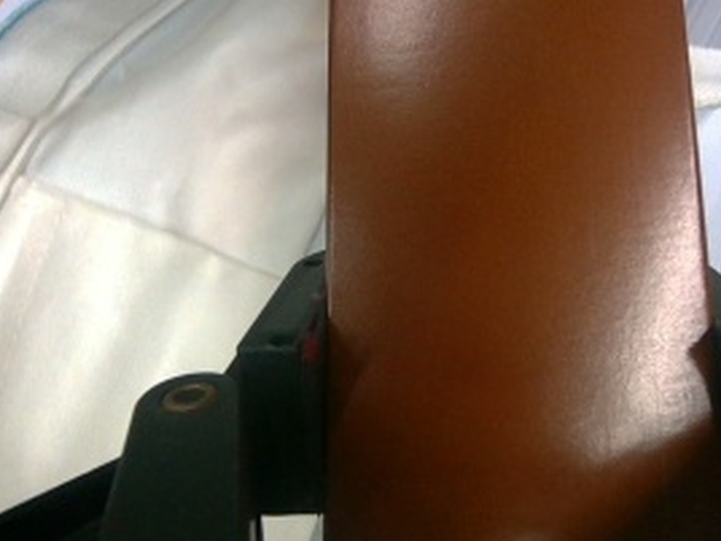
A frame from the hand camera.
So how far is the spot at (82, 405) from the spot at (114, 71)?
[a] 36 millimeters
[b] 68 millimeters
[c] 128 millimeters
c
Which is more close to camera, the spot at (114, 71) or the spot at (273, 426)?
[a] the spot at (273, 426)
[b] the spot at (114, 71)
a
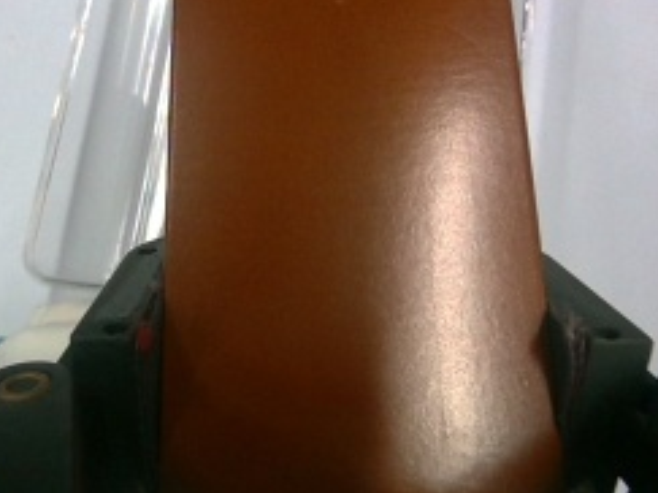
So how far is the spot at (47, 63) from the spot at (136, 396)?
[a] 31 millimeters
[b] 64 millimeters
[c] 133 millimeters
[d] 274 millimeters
d
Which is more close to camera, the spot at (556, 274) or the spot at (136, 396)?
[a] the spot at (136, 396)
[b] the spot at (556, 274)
a
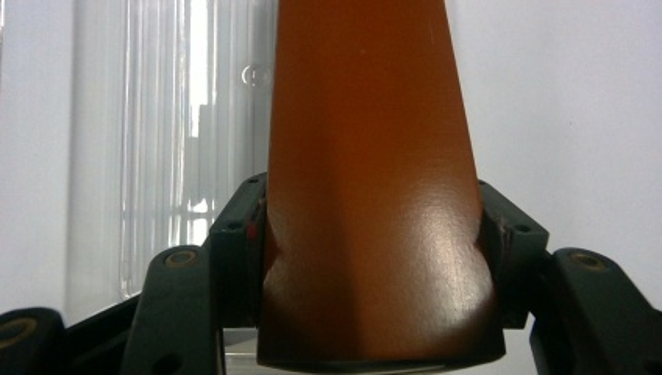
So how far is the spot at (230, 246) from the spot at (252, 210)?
11 millimeters
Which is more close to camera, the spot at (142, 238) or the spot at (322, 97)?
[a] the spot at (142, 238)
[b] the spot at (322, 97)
b
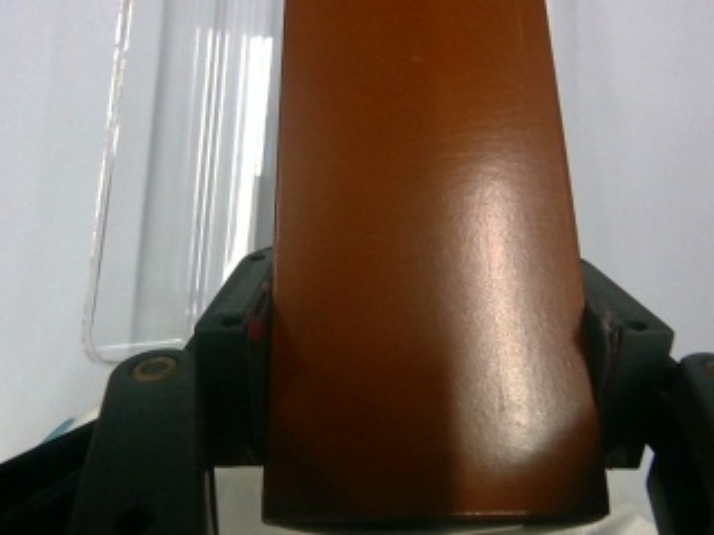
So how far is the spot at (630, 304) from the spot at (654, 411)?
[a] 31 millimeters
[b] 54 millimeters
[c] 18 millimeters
c
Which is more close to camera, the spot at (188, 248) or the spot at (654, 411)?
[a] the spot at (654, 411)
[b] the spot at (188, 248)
a
